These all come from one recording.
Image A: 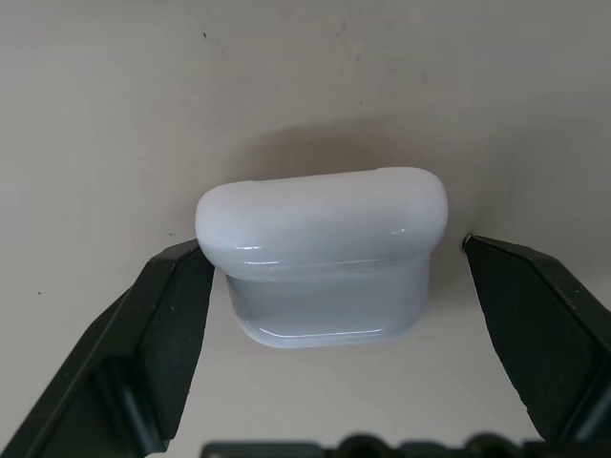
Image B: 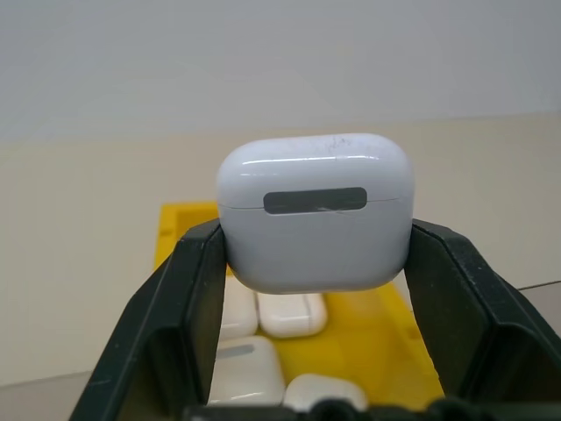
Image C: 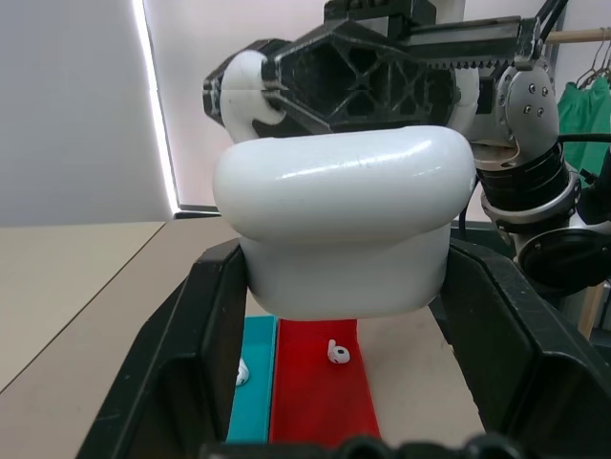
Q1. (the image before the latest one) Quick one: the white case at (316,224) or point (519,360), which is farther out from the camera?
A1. the white case at (316,224)

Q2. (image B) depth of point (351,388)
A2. 177 mm

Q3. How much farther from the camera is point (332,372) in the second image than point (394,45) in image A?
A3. 124 mm

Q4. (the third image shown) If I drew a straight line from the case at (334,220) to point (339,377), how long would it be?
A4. 267 mm

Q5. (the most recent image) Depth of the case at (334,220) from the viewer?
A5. 75 mm

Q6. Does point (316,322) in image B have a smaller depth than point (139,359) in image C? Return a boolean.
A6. false

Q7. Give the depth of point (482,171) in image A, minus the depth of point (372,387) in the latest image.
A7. -214 mm

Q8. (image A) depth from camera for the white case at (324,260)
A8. 78 mm

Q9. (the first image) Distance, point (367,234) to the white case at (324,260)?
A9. 11 mm

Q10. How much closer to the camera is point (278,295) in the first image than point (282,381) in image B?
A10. 104 mm

